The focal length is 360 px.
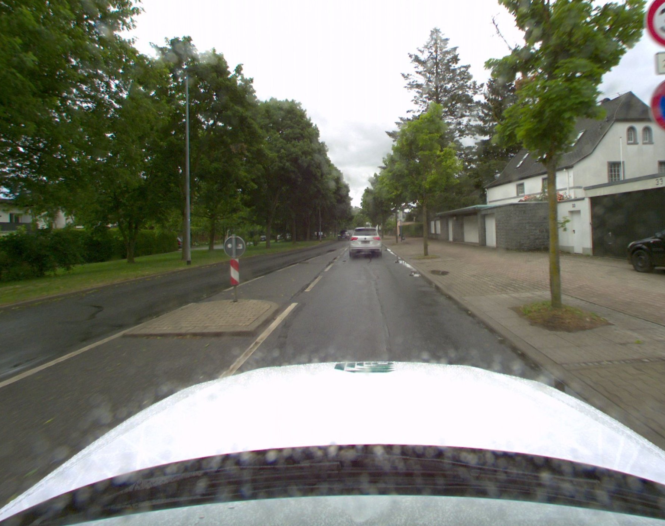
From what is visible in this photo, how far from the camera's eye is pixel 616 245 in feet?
43.9

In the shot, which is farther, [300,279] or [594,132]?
[594,132]

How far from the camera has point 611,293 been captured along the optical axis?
6.73 m

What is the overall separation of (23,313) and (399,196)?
29.8m

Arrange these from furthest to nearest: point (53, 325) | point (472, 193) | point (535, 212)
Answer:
point (472, 193) → point (535, 212) → point (53, 325)

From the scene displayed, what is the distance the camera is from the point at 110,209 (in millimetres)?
22747

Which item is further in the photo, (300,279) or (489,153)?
(489,153)

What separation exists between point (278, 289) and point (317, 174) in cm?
2042

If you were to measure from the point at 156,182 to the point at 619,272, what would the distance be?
21602mm

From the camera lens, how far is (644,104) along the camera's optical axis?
3.30 m

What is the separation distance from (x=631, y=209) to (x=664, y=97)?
1180cm

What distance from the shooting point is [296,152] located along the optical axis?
25986mm

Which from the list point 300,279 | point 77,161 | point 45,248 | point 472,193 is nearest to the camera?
point 300,279

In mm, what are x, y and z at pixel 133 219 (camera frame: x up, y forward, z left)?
(2742, 23004, 12095)

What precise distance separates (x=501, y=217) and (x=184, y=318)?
17.5 meters

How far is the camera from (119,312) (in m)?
7.37

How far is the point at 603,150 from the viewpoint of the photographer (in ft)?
76.8

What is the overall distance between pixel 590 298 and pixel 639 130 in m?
26.1

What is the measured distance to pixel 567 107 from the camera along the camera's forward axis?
14.0ft

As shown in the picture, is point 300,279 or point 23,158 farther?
point 23,158

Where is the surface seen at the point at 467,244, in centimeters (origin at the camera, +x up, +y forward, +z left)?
(128, 2406, -938)

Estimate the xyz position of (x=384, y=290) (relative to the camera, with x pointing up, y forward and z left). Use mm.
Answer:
(-643, 8989, -1340)

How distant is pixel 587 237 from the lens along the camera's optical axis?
15.0 meters
